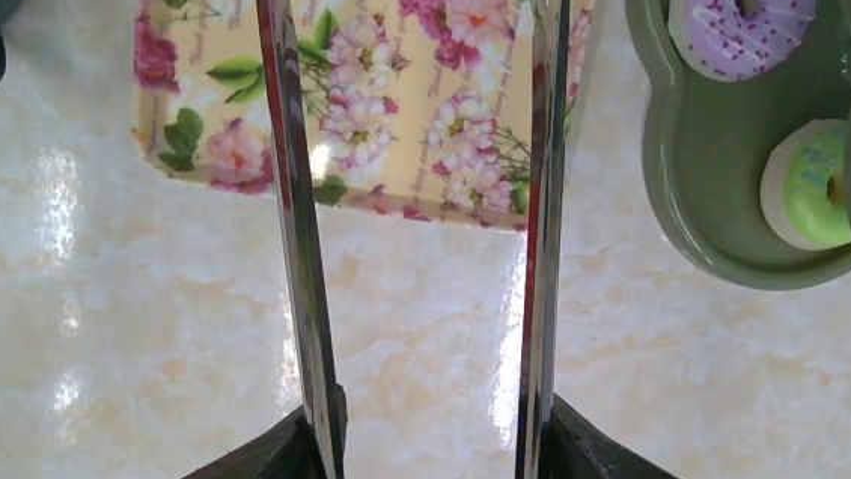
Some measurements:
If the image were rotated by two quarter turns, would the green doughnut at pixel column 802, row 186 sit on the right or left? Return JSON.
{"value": "left"}

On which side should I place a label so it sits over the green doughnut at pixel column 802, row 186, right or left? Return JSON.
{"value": "right"}

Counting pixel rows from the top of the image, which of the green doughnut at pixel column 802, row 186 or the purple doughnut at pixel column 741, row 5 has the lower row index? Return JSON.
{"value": "the purple doughnut"}

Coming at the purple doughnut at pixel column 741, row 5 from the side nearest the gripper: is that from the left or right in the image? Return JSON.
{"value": "left"}

